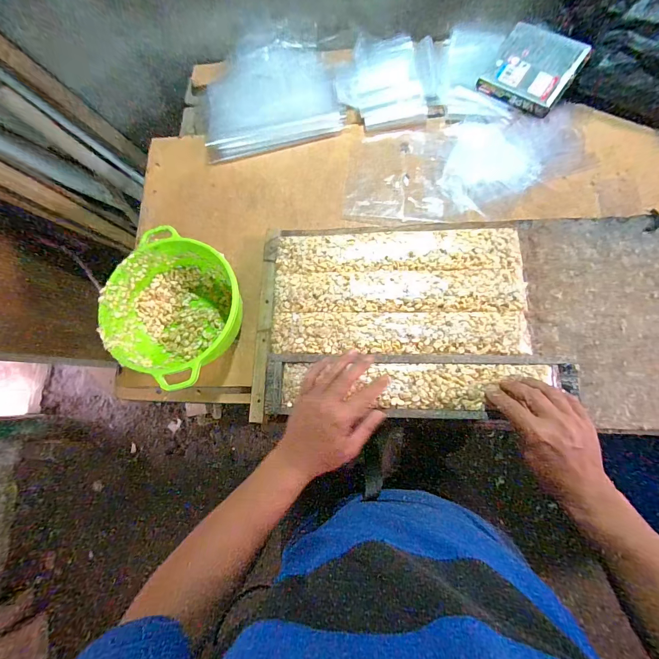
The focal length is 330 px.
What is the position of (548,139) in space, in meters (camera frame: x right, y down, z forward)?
(0.386, -0.335, 0.583)

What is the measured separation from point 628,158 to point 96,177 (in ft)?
4.618

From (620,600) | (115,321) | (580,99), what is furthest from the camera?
(580,99)

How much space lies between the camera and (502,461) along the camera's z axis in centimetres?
42.1

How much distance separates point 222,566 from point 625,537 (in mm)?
409

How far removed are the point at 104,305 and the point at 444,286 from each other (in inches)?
20.29

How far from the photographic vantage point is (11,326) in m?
1.326

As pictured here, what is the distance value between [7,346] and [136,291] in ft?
4.149

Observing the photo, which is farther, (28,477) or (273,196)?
(28,477)

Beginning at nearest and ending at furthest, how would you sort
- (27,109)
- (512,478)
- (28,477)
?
1. (512,478)
2. (27,109)
3. (28,477)

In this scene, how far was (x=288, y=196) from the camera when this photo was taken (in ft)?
2.114

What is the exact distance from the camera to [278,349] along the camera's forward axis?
49.8 centimetres

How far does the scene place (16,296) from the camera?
1.316 meters

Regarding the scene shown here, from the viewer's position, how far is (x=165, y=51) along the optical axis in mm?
740

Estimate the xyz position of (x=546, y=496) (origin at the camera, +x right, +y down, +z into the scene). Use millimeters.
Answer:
(254, 196, 386)

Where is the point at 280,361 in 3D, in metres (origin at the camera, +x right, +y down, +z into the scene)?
(-0.072, 0.047, 0.492)

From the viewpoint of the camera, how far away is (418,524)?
0.407m

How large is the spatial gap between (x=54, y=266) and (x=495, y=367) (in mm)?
1804

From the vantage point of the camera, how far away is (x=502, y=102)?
0.604 m

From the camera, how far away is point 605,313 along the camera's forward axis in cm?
49.6

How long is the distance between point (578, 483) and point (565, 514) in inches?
1.81

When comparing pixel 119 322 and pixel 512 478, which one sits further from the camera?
pixel 119 322

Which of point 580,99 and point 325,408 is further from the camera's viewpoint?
point 580,99
